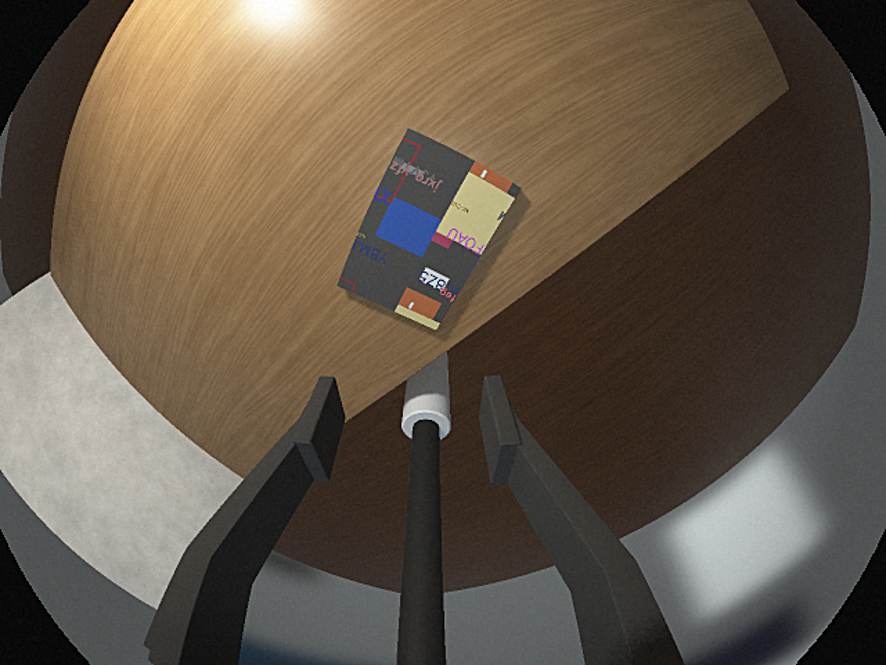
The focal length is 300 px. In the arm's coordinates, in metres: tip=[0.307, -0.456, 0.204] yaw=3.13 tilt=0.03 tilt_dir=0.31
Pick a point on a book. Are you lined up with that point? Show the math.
Book: at (425, 229)
Spot straight below the gripper: (429, 234)
Offset right in the picture ~ -0.005 m
Offset up in the picture ~ 0.008 m
Picture right, in the arm's axes = (cos(yaw), sin(yaw)) = (cos(3.13), sin(3.13)) = (-1.000, 0.012)
Picture up, in the arm's axes = (-sin(yaw), cos(yaw)) = (-0.012, -1.000)
Move = offset right * picture right + offset up * picture up = -0.005 * (-1.000, 0.012) + 0.008 * (-0.012, -1.000) = (0.005, -0.008) m
New position = tip + move = (0.307, -0.456) + (0.005, -0.008) = (0.312, -0.464) m
Distance to move = sqrt(0.005**2 + (-0.008)**2) = 0.009 m
Lined up (within 0.02 m)? 0.009 < 0.02, so yes
